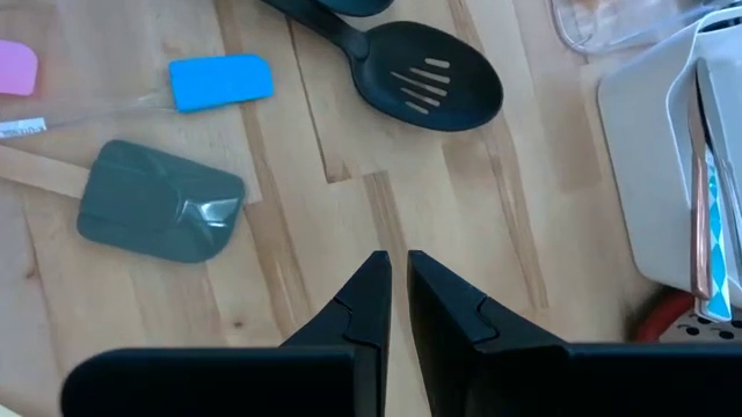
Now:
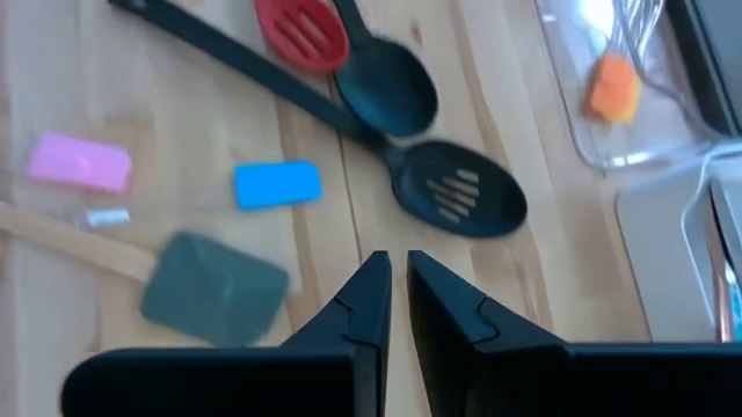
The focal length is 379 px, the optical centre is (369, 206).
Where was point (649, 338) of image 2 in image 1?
[625, 230]
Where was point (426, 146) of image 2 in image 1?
[389, 29]
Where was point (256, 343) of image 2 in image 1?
[215, 256]
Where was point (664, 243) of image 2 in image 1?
[646, 128]
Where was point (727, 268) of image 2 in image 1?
[707, 151]
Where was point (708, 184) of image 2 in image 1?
[695, 64]
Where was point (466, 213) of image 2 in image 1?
[436, 104]
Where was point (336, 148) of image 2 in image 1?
[286, 36]
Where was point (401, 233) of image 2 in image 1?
[366, 131]
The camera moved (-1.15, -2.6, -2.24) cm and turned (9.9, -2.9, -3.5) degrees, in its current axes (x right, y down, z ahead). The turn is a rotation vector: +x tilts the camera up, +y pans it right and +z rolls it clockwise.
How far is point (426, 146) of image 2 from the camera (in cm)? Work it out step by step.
Same point in image 1: (389, 29)
Lens distortion: small
Corrected for the turn = (389, 29) rotated by (-9.9, 2.9, 3.5) degrees = (415, 105)
Parallax in y = 105 - 146 = -41 px
Pixels from centre = 105 - 206 = -101 px
Depth = (focal length * move down - pixels from centre * move ahead) / parallax = (379 * (-2.6) - (-101) * (-2.24)) / (-41) = (-985.4 - 226.24) / (-41) = -1211.64 / (-41) = 29.6 cm
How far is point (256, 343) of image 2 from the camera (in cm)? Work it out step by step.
Same point in image 1: (215, 256)
Lens distortion: small
Corrected for the turn = (215, 256) rotated by (-9.9, 2.9, 3.5) degrees = (227, 314)
Parallax in x = 227 - 256 = -29 px
Pixels from centre = 227 - 369 = -142 px
Depth = (focal length * move right - pixels from centre * move ahead) / parallax = (379 * (-1.15) - (-142) * (-2.24)) / (-29) = (-435.85 - 318.08) / (-29) = -753.93 / (-29) = 26.0 cm
